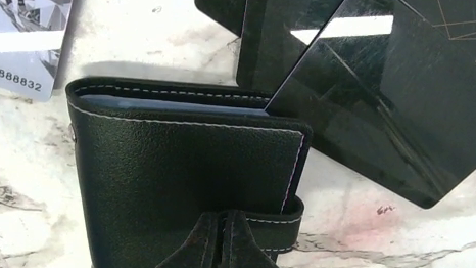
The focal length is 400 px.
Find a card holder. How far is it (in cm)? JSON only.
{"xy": [159, 165], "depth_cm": 13.6}
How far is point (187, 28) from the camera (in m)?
0.123
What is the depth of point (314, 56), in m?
0.126
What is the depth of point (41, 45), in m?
0.120
